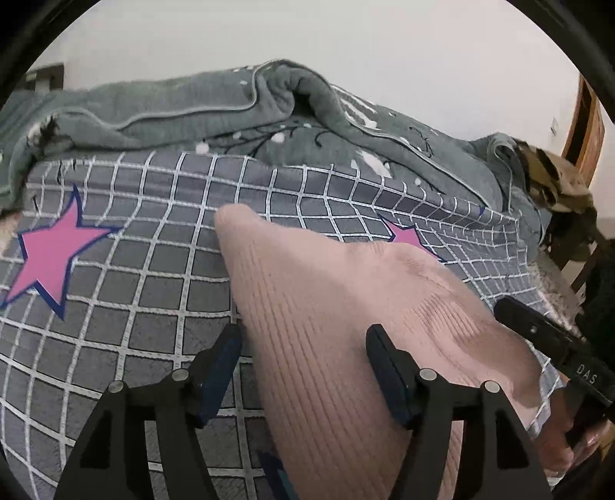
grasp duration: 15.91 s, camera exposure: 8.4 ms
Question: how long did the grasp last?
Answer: 15.91 s

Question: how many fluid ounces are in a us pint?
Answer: 16 fluid ounces

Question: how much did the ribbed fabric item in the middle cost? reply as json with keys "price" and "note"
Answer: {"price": null, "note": "can't tell the price from a photo"}

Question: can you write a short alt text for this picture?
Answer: a gripper's black fingers near a pink cloth item over a patterned bed, with a rumpled blanket behind.

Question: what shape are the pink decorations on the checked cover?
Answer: they're five-pointed stars.

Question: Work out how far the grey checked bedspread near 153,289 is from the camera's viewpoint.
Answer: 16.8 centimeters.

